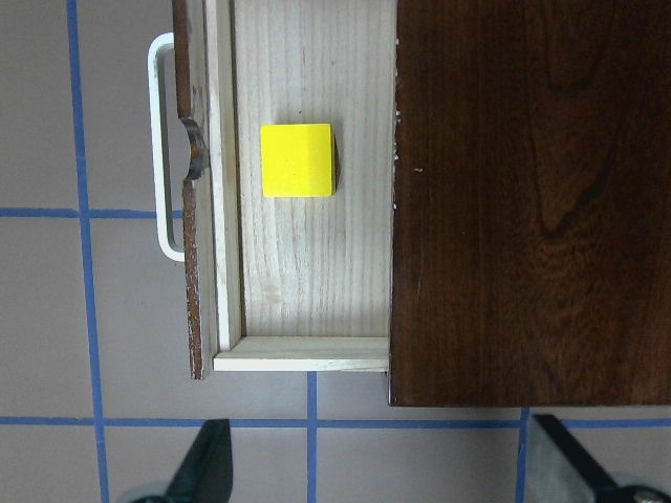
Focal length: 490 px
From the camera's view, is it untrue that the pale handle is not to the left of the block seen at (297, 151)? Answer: Yes
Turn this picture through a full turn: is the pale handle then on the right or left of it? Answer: Left
